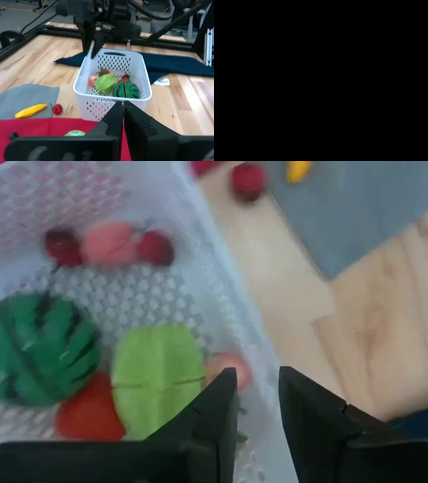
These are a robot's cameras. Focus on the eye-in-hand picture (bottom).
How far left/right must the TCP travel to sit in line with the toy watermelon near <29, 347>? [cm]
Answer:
Left 10.8 centimetres.
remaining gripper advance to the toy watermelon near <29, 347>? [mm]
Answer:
About 34 millimetres.
